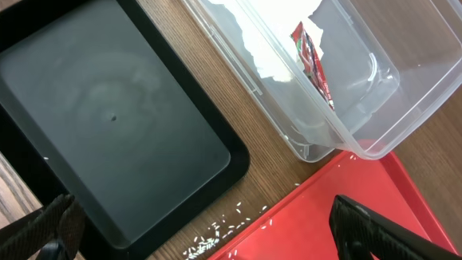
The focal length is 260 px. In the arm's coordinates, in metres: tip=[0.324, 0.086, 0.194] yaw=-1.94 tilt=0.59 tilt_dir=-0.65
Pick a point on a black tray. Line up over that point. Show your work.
Black tray: pixel (58, 140)
Where the gripper would land: (173, 165)
Error right in the picture ≈ -0.123 m
Error up in the picture ≈ 0.026 m
Picture right, in the arm's axes = (cos(yaw), sin(yaw)) = (cos(-1.94), sin(-1.94)) = (-0.361, -0.933)
Picture up, in the arm's axes = (-sin(yaw), cos(yaw)) = (0.933, -0.361)
Move = error right × picture right + error up × picture up = -0.123 × (-0.361, -0.933) + 0.026 × (0.933, -0.361) = (0.069, 0.105) m
Goal = tip + move = (0.324, 0.086) + (0.069, 0.105) = (0.393, 0.191) m
Length of the move = √(0.069² + 0.105²) = 0.126 m
Already lined up (within 0.02 m)? 0.126 ≥ 0.02, so no
